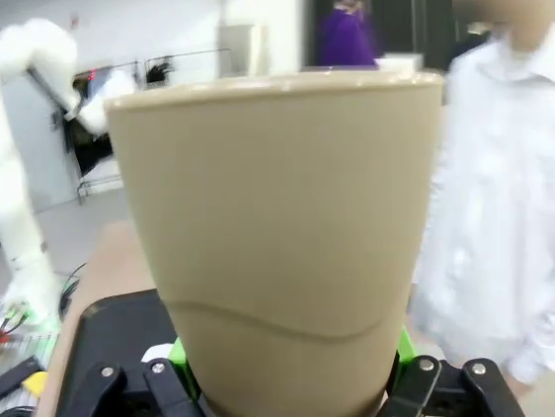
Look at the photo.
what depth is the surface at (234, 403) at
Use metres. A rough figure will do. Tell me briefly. Maybe 0.09 m.
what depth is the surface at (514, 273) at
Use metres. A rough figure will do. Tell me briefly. Close to 0.51 m.
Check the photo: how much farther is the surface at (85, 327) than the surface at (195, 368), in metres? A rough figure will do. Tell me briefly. I'd say 0.47 m.
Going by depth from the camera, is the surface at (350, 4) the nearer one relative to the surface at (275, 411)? no
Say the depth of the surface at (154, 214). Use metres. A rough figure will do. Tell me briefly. Roughly 0.07 m.
